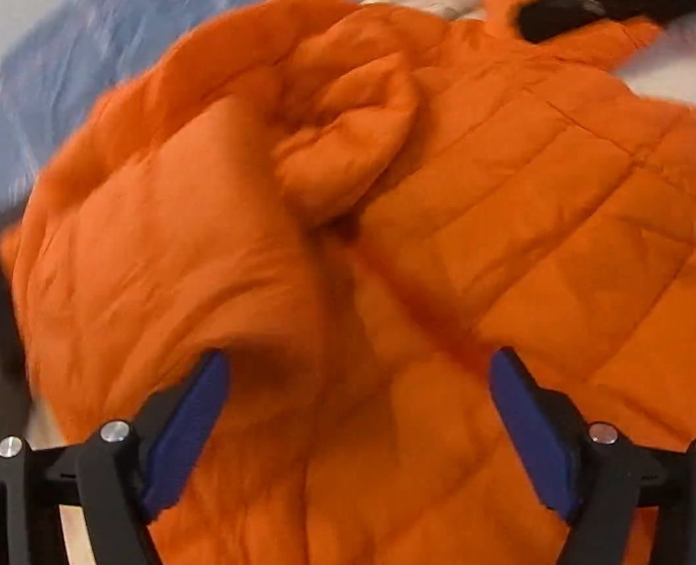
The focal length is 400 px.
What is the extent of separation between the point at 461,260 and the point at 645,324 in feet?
0.298

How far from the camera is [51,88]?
692 mm

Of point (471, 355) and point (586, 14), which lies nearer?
point (586, 14)

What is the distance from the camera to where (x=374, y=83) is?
10.27 inches

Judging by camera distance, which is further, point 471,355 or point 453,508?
point 471,355

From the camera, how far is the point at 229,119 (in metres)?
0.174

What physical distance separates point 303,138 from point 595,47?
0.241 metres

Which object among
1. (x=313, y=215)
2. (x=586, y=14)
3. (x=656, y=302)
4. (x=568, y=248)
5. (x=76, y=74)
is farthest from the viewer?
(x=76, y=74)

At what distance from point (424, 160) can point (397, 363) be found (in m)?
0.131

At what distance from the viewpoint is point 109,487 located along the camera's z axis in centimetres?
5.6

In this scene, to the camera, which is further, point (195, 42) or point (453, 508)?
point (195, 42)

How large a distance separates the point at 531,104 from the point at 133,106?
272 mm

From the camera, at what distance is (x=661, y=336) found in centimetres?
12.4

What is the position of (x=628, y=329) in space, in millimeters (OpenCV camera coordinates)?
(112, 22, 132)

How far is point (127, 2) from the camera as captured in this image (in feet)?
2.309

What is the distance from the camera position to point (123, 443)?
0.068 m

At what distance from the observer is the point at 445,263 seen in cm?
18.9

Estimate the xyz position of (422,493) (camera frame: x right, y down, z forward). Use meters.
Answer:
(0.026, 0.075, 0.127)

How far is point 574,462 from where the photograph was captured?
6.4 centimetres

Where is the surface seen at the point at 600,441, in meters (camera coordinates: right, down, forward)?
(0.052, 0.034, 0.067)

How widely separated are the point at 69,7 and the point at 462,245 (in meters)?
1.128

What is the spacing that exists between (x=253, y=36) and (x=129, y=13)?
811mm

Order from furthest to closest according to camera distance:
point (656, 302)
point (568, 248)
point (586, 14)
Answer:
1. point (568, 248)
2. point (656, 302)
3. point (586, 14)
